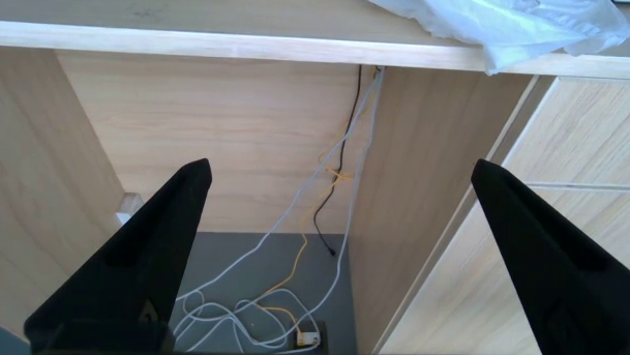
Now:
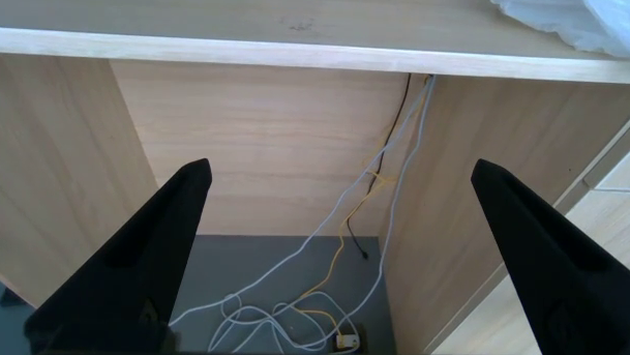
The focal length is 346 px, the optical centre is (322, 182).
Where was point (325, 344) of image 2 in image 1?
[285, 341]
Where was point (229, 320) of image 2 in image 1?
[189, 316]
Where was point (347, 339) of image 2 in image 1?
[307, 337]
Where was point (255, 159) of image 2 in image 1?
[214, 155]
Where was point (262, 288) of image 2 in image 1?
[226, 284]
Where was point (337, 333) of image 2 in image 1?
[297, 331]
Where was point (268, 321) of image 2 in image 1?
[229, 318]
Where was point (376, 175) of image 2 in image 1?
[334, 171]
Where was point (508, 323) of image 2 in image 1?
[447, 321]
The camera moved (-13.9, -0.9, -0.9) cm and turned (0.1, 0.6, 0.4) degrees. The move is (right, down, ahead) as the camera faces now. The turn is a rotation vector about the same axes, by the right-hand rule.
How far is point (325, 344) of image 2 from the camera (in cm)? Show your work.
Match in image 1: (285, 341)
Lens distortion: small
Corrected for the turn = (285, 341) rotated by (-0.1, -0.6, -0.4) degrees = (282, 342)
Shift in x = 282 − 325 = -43 px
Pixels from centre = 282 − 322 = -40 px
Depth = (focal length × move right − pixels from centre × move ahead) / shift = (346 × (-13.9) − (-40) × (-0.9)) / (-43) = (-4809.4 − 36) / (-43) = -4845.4 / (-43) = 112.7 cm
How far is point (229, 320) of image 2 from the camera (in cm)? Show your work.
Match in image 1: (189, 316)
Lens distortion: small
Corrected for the turn = (189, 316) rotated by (-0.1, -0.6, -0.4) degrees = (186, 318)
Shift in x = 186 − 229 = -43 px
Pixels from centre = 186 − 322 = -136 px
Depth = (focal length × move right − pixels from centre × move ahead) / shift = (346 × (-13.9) − (-136) × (-0.9)) / (-43) = (-4809.4 − 122.4) / (-43) = -4931.8 / (-43) = 114.7 cm
